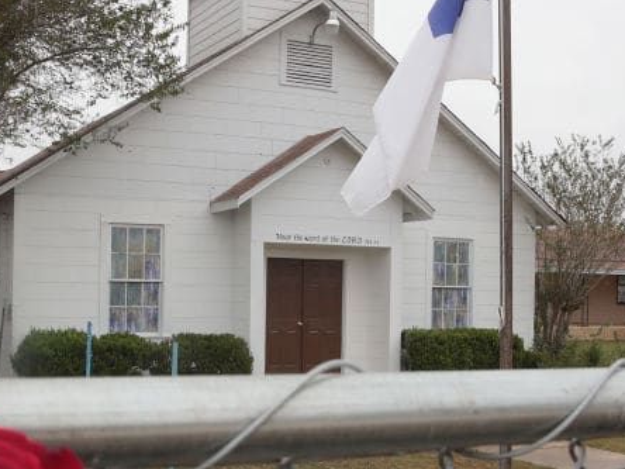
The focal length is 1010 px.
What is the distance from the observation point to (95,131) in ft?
54.0

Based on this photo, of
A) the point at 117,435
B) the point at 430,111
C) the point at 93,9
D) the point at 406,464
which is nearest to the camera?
the point at 117,435

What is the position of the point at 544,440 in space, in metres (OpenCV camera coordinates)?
(0.30, 0.27, 1.34)

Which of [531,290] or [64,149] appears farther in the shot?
[531,290]

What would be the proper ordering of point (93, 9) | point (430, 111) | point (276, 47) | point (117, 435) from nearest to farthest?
point (117, 435)
point (430, 111)
point (93, 9)
point (276, 47)

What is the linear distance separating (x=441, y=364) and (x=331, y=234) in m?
3.16

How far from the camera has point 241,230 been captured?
688 inches

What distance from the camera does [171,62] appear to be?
1670 centimetres

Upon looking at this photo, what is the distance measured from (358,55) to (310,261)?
13.8 feet

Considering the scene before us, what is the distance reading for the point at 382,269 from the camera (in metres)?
18.5

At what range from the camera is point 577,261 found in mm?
20806

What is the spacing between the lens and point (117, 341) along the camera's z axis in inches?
618

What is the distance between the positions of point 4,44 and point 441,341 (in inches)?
362

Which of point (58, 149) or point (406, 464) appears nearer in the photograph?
point (406, 464)

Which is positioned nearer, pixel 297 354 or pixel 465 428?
pixel 465 428

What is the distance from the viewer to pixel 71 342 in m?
15.3

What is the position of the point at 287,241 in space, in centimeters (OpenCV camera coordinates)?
(-43, 12, 1730)

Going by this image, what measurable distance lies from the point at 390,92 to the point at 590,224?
12761 millimetres

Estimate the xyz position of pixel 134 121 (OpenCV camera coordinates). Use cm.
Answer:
(-306, -193, 1712)

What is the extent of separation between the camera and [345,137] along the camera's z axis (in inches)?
688

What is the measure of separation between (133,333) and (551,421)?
16.0 m

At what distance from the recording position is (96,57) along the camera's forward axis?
16.3 m

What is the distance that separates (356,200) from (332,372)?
26.5ft
